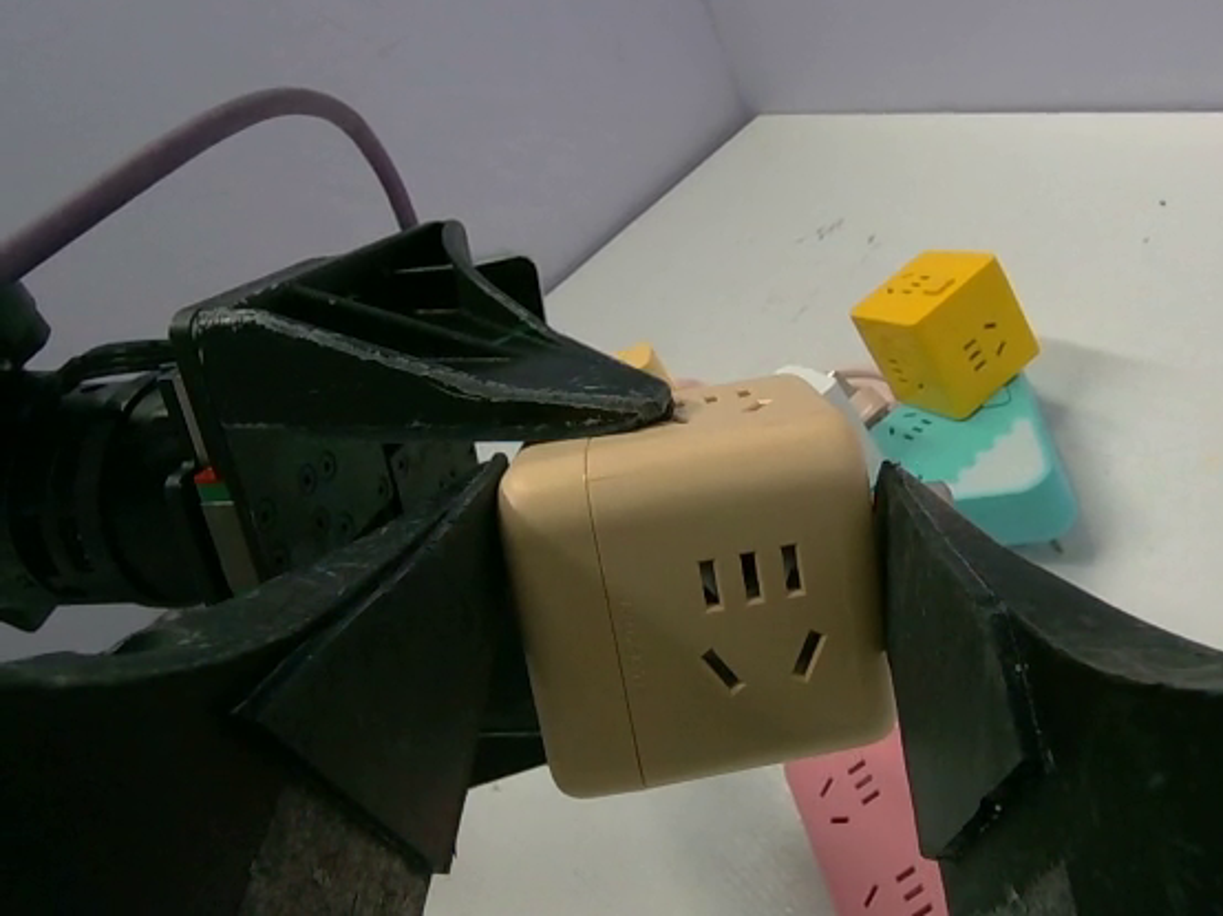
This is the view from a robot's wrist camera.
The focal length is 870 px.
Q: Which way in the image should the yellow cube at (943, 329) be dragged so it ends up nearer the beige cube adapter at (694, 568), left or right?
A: Left.
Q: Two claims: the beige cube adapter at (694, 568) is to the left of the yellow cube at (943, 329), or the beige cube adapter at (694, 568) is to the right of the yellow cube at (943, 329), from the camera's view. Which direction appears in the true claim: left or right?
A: Left.
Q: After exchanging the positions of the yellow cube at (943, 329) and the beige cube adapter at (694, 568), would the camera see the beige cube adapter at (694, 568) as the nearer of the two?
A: No.
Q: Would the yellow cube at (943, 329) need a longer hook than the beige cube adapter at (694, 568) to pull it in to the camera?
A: Yes.
